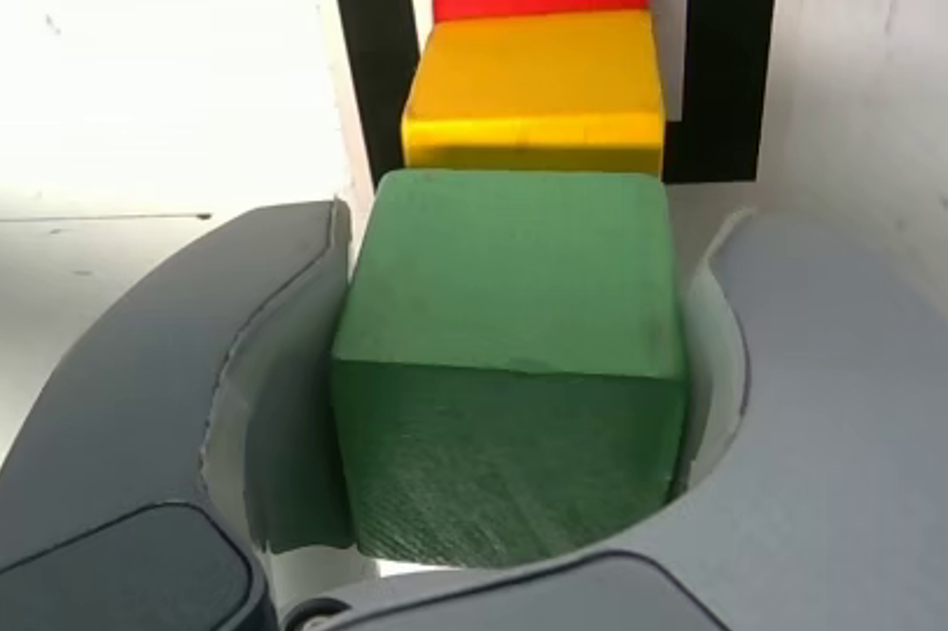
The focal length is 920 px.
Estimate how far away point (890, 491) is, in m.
0.065
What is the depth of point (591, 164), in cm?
14.0
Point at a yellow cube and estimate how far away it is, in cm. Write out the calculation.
Pixel: (542, 89)
Edges: (415, 85), (660, 92)
Size in the image = sqrt((660 - 415)^2 + (92 - 85)^2) = 245 px
Actual size: about 3.9 cm
Distance from the camera = focal length * actual size / size in the image = 920 * 3.9 / 245 = 14.6 cm
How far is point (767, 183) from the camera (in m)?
0.226
